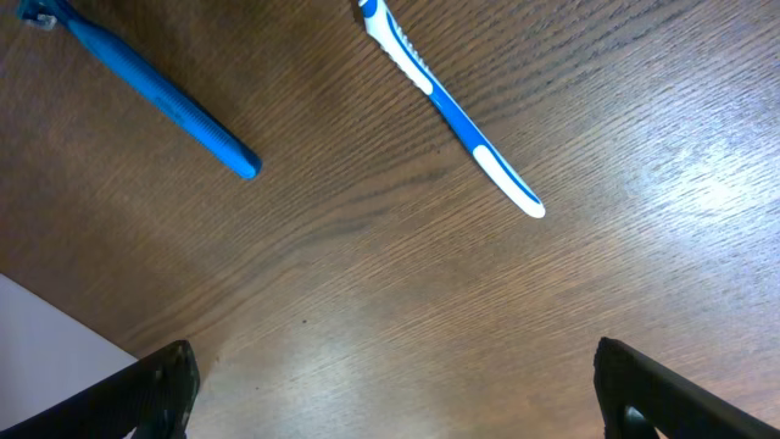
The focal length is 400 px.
Query: To open up space between the gripper and the blue razor at (234, 154), which way should the gripper move sideways?
A: right
B: left
Result: A: right
Query: In the camera view, which way is the blue razor at (234, 154) from the blue-and-white toothbrush at (383, 28): left or right?
A: left
B: right
Result: A: left
Query: On the screen, to get to the blue razor at (234, 154), which vertical direction does the blue-and-white toothbrush at (383, 28) need to take?
A: down
B: up
Result: A: down
